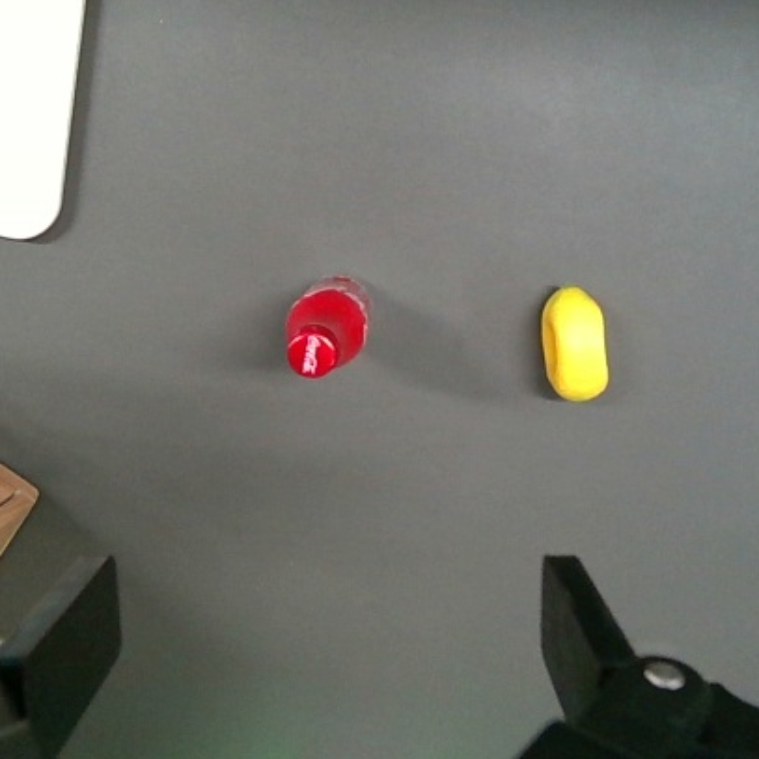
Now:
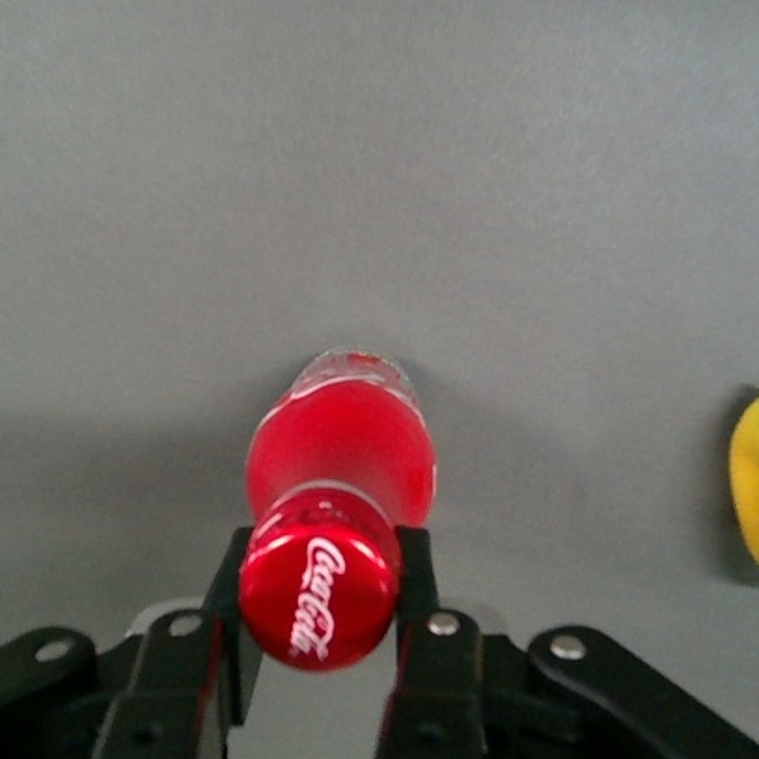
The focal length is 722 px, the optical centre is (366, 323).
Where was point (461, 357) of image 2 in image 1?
[392, 267]
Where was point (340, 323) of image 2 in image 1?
[324, 247]
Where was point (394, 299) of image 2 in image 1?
[355, 234]
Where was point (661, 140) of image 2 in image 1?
[508, 146]
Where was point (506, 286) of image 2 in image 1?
[418, 228]
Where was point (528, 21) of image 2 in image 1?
[433, 76]
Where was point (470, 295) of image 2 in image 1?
[398, 233]
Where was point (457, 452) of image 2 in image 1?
[389, 321]
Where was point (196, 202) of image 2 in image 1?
[244, 177]
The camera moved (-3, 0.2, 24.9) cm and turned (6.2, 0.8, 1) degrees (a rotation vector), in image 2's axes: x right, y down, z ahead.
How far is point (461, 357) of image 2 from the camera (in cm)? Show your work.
Match in image 1: (392, 267)
Lens distortion: small
With the camera's turn undone = (392, 267) rotated by (-6.2, -0.8, -1) degrees = (382, 345)
Disparity in x = 382 - 461 = -79 px
Pixels from centre = 382 - 366 = 16 px
Depth = (focal length · move right - pixels from centre · move ahead) / disparity = (722 · (-3) - 16 · 24.9) / (-79) = (-2166 - 398.4) / (-79) = -2564.4 / (-79) = 32.5 cm
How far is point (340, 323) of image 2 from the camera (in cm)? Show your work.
Match in image 1: (324, 247)
Lens distortion: small
With the camera's turn undone = (324, 247) rotated by (-6.2, -0.8, -1) degrees = (313, 326)
Disparity in x = 313 - 340 = -27 px
Pixels from centre = 313 - 366 = -53 px
Depth = (focal length · move right - pixels from centre · move ahead) / disparity = (722 · (-3) - (-53) · 24.9) / (-27) = (-2166 - (-1319.7)) / (-27) = -846.3 / (-27) = 31.3 cm
